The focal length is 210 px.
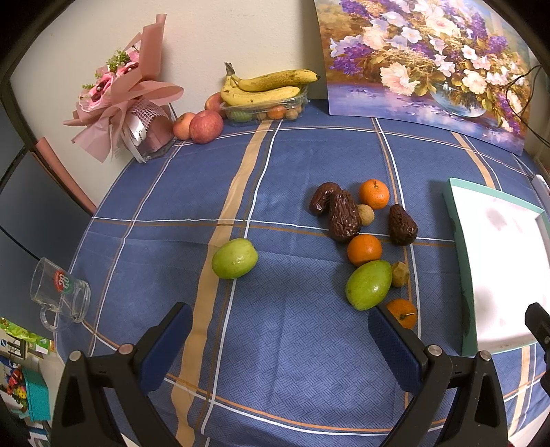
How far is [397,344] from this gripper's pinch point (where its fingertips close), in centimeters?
7.8

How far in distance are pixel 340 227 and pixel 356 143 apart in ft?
0.629

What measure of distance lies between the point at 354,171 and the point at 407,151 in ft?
0.396

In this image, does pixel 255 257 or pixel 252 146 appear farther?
pixel 252 146

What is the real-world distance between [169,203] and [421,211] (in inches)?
15.10

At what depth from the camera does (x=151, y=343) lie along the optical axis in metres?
0.066

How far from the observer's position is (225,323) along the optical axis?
0.206 m

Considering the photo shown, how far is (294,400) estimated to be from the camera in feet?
0.508

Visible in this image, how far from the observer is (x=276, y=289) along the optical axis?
21.5 centimetres

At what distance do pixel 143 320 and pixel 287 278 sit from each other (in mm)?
197

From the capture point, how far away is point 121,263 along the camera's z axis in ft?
0.908

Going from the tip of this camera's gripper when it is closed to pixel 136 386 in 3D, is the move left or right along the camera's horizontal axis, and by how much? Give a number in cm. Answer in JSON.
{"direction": "left", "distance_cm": 4.5}

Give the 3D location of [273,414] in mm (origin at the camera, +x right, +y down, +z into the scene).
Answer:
(-5, 163, 149)

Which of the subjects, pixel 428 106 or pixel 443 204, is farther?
pixel 428 106

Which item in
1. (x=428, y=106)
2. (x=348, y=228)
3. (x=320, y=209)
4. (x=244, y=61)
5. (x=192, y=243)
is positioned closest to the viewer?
(x=348, y=228)

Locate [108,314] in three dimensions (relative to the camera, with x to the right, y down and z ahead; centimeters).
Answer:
(-26.2, 11.2, 23.3)

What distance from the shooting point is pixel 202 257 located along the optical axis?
0.252m

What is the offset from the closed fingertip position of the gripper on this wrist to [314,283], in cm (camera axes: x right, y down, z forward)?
(3.7, 0.8, 8.1)

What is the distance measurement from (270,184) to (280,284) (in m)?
0.148

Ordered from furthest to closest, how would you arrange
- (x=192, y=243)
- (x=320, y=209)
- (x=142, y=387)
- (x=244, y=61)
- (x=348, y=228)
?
(x=244, y=61) → (x=192, y=243) → (x=320, y=209) → (x=348, y=228) → (x=142, y=387)

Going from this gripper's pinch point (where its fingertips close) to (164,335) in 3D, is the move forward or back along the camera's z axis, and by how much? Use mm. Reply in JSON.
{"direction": "back", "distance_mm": 56}

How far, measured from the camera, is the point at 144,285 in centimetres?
24.7

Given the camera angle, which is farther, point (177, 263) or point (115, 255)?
point (115, 255)

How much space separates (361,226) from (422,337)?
0.449 ft

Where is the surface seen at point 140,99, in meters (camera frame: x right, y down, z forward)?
(-0.273, -0.283, 0.279)

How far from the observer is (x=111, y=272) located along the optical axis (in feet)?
0.894

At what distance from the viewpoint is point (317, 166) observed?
0.296 metres
